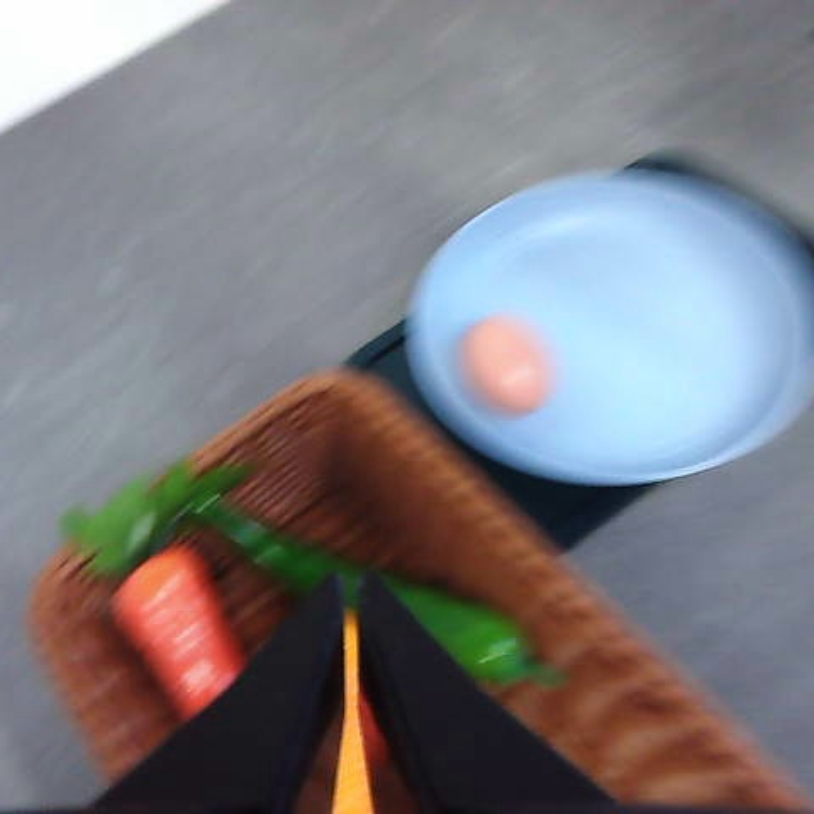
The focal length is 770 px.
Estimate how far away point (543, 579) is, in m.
0.321
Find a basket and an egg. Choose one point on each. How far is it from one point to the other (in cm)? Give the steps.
Basket: at (356, 475), depth ~ 40.6 cm
Egg: at (502, 355), depth ~ 40.6 cm
Offset in the image plane ~ 10.0 cm
Depth offset = 40.6 - 40.6 = 0.0 cm
Straight-line distance = sqrt(offset in the image plane**2 + depth offset**2) = sqrt(10.0**2 + 0.0**2) = 10.0 cm
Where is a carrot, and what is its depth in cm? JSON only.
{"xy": [167, 609], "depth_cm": 33.8}
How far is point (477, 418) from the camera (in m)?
0.416
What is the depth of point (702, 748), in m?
0.284
